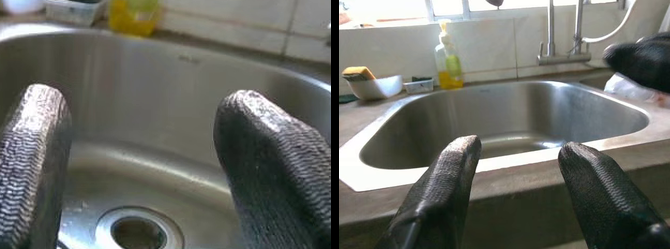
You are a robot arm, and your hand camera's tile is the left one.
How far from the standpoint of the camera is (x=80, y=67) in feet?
1.971

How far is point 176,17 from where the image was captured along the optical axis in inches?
25.25

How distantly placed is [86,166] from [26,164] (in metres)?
0.577

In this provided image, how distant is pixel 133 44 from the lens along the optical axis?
1.982 ft

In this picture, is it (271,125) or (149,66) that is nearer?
(271,125)

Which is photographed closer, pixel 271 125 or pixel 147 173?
pixel 271 125

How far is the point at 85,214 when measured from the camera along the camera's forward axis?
0.559 metres

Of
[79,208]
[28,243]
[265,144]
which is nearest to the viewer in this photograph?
[28,243]

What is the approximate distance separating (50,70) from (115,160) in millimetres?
165

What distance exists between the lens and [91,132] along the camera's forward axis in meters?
0.644

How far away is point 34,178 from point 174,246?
0.501 m

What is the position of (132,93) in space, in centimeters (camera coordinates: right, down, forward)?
(-4.8, -4.4, 62.8)

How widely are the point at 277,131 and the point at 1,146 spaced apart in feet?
0.156

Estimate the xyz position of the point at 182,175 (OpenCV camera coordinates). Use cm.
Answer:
(2.3, 7.1, 64.1)

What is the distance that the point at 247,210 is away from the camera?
0.301ft

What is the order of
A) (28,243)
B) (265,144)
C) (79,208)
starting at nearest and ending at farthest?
(28,243) < (265,144) < (79,208)

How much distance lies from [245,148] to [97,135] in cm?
56.9

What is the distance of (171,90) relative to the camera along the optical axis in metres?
0.617

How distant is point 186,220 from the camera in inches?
23.11

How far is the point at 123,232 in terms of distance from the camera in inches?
21.88

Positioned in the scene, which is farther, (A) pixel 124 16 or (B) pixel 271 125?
(A) pixel 124 16

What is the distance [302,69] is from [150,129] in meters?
0.222

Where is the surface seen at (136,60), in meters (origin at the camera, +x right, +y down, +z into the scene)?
(-0.041, -0.090, 0.610)
